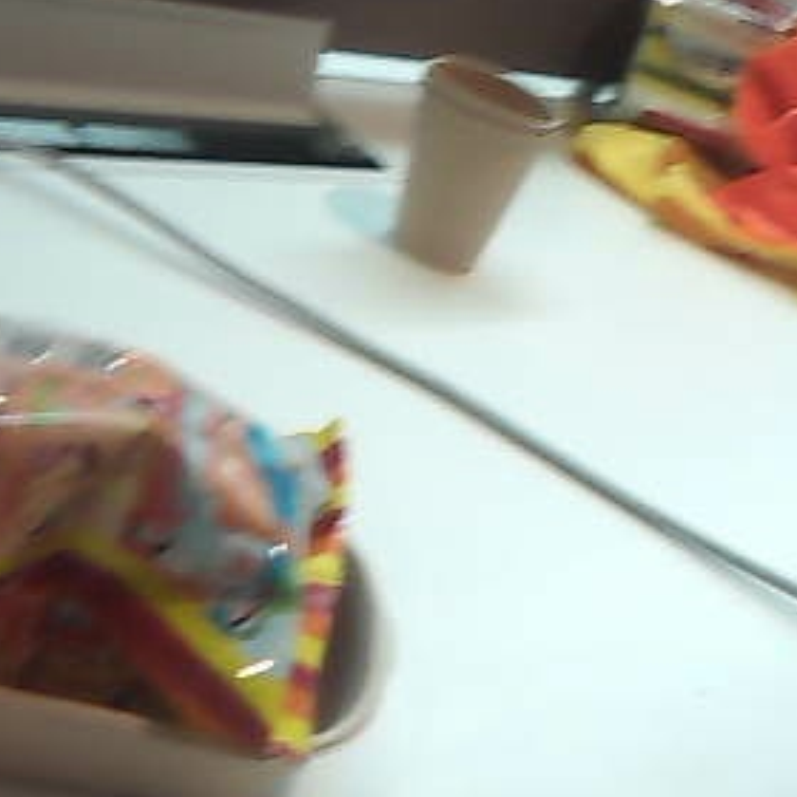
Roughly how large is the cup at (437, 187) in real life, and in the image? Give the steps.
Physical size ≈ 11.2 cm
Edges: (400, 249), (506, 77)
Size in the image = sqrt((506 - 400)^2 + (249 - 77)^2) = 202 px
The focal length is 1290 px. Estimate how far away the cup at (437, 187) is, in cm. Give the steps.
Depth = focal length * physical size / size in the image = 1290 * 11.2 / 202 = 71.5 cm
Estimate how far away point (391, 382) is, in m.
0.60
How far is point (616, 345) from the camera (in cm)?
72.4
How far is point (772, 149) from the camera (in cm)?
94.3
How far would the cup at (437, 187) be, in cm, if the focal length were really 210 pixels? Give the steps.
Depth = focal length * physical size / size in the image = 210 * 11.2 / 202 = 11.6 cm
